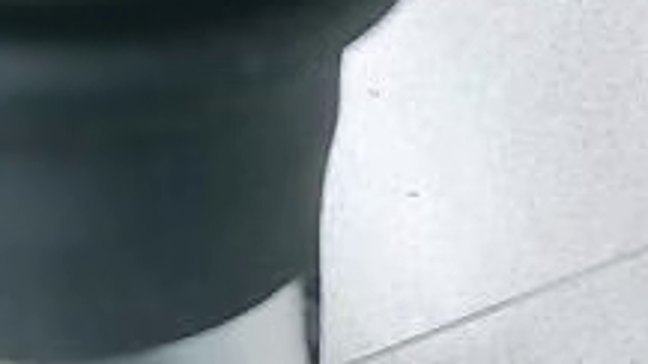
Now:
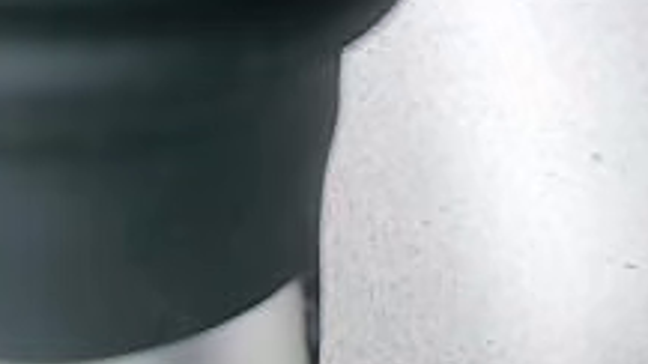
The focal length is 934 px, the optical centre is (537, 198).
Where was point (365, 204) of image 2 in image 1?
hidden
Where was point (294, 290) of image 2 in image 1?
on the gripper
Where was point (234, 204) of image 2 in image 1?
on the gripper
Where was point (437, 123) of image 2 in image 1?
hidden
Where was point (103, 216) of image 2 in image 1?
on the gripper
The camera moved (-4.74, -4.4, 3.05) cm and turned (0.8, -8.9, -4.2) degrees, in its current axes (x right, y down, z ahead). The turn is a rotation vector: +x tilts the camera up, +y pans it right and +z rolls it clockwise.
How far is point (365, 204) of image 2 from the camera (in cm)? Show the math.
In image 1: hidden, so can't triangulate
Depth by eye: about 67.0 cm
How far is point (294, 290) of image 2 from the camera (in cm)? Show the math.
In image 1: it moves with the camera, so can't triangulate
Depth by eye: about 7.5 cm
